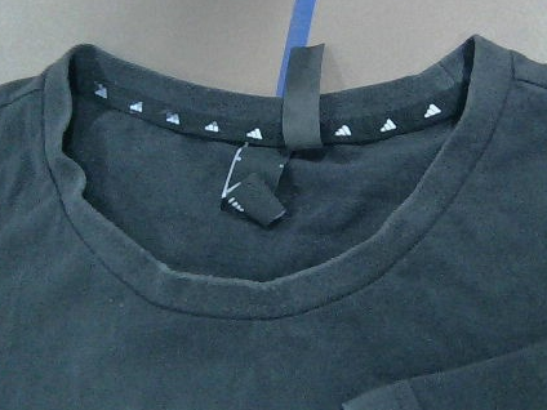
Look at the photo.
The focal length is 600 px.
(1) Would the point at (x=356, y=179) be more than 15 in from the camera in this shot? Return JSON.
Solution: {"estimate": false}
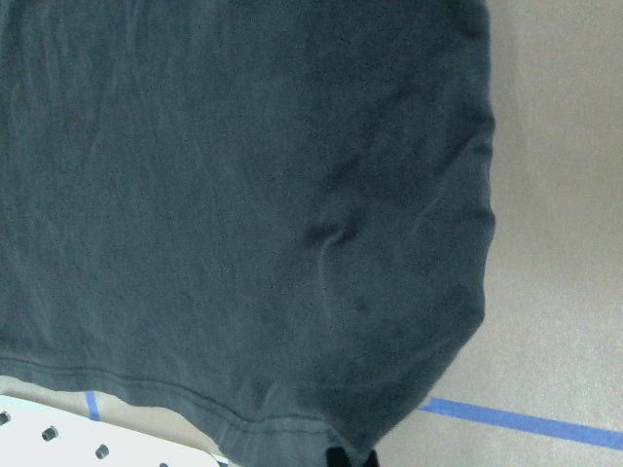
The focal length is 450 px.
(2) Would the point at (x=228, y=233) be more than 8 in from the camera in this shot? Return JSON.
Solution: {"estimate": true}
